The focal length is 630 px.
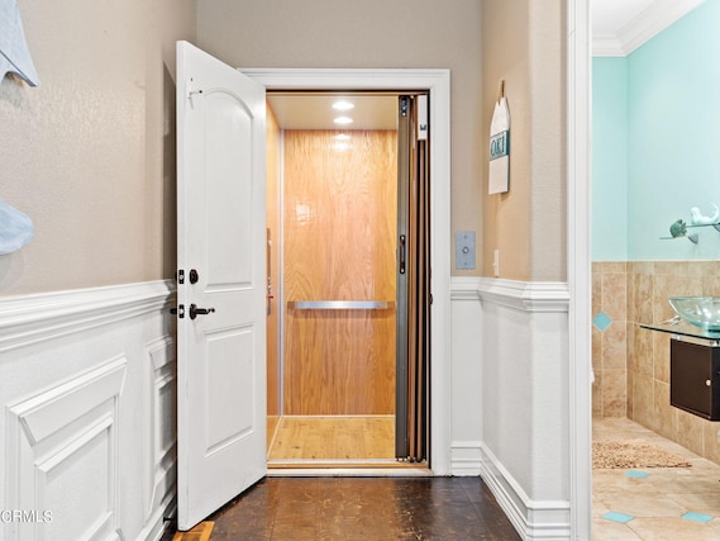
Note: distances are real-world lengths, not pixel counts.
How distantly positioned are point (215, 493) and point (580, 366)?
1.62 m

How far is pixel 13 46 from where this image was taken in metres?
1.28

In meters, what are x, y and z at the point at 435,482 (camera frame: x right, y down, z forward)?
(0.38, 1.07, 3.16)

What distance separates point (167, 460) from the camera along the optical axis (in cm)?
266

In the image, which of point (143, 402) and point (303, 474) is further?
point (303, 474)

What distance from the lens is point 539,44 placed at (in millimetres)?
2476

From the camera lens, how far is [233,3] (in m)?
3.21

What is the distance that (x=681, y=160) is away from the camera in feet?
13.0

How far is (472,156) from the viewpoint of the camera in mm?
3268

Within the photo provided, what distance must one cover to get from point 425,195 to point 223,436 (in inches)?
63.1

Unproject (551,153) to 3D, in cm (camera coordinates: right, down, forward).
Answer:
(75, -46, 246)

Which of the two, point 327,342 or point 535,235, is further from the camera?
point 327,342

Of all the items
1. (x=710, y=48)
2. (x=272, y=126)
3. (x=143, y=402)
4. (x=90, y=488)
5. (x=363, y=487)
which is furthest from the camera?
(x=272, y=126)

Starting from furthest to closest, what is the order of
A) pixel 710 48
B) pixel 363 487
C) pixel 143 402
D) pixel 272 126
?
1. pixel 272 126
2. pixel 710 48
3. pixel 363 487
4. pixel 143 402

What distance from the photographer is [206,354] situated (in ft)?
8.68

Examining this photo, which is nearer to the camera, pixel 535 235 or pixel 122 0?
pixel 122 0

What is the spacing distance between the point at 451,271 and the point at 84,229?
1988mm

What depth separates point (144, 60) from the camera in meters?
2.32

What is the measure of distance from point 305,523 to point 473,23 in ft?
8.47

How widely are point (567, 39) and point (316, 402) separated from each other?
325 centimetres

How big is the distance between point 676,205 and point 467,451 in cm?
211

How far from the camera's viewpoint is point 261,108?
3123 millimetres

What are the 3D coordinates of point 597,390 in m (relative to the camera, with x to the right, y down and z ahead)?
(1.73, 0.87, 4.59)
